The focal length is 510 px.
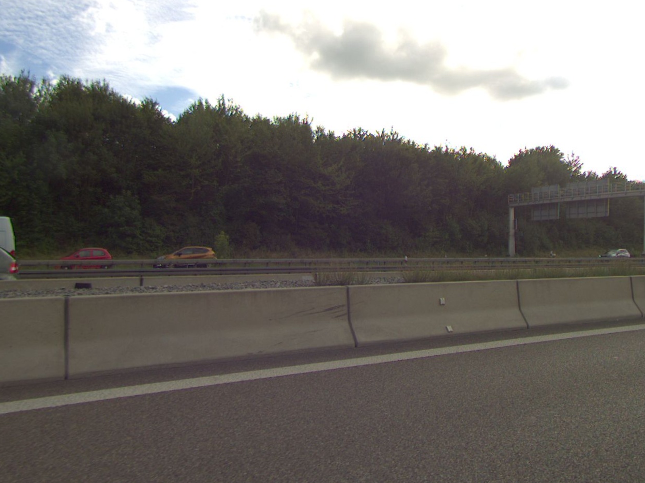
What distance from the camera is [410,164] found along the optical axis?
6097 cm

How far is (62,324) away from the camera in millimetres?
5348

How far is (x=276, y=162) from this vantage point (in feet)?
171

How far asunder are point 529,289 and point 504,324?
40.9 inches

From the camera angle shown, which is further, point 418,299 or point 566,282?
point 566,282

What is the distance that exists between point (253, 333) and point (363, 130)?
204 ft

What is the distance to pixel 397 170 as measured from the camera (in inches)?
2470

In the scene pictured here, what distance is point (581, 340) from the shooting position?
310 inches

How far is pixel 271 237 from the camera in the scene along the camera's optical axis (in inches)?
2083

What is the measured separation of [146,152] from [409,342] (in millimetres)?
52533

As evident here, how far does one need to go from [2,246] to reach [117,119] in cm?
3632

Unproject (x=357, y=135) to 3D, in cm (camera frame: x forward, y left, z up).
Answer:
(6627, -460, 1330)

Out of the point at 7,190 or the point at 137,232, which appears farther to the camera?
the point at 137,232

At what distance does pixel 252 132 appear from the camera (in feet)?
180

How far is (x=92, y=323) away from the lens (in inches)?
216

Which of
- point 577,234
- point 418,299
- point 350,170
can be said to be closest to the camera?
point 418,299

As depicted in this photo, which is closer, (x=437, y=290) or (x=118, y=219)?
(x=437, y=290)

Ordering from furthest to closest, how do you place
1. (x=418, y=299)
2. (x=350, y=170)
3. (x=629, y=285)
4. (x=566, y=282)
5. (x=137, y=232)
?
(x=350, y=170), (x=137, y=232), (x=629, y=285), (x=566, y=282), (x=418, y=299)

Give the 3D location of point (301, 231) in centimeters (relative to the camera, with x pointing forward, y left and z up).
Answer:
(5448, 222, 101)

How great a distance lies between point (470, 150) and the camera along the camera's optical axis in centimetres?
7764

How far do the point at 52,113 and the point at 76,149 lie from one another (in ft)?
10.9

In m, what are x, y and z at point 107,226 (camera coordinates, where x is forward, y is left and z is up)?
(44.01, 18.47, 1.26)

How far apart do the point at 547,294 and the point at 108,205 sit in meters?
43.4
